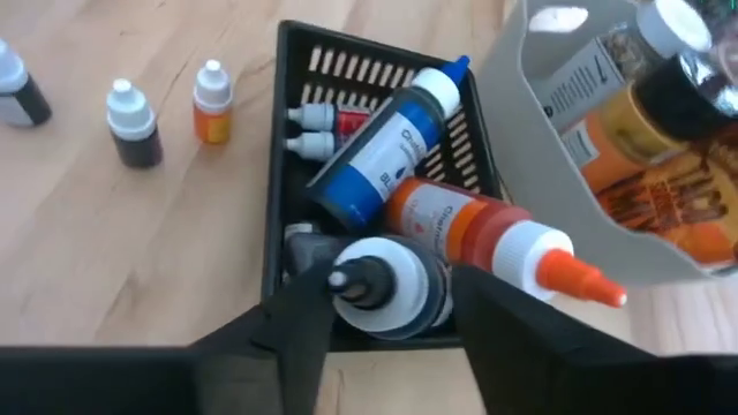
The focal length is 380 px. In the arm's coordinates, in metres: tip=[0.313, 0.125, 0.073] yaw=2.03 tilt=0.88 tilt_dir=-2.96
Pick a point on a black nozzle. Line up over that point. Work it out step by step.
Black nozzle: pixel (386, 287)
Spot straight below the gripper: (402, 273)
Error right in the picture ≈ -0.008 m
Error up in the picture ≈ -0.006 m
Picture right, in the arm's axes = (cos(yaw), sin(yaw)) = (cos(2.03), sin(2.03)) = (-0.443, 0.896)
Picture up, in the arm's axes = (-sin(yaw), cos(yaw)) = (-0.896, -0.443)
Move = error right × picture right + error up × picture up = -0.008 × (-0.443, 0.896) + (-0.006) × (-0.896, -0.443) = (0.009, -0.005) m
New position = tip + move = (0.313, 0.125) + (0.009, -0.005) = (0.322, 0.120) m
Distance to move = √(0.009² + (-0.005)²) = 0.010 m
Lined up before the move (within 0.02 m)? 0.010 < 0.02, so yes
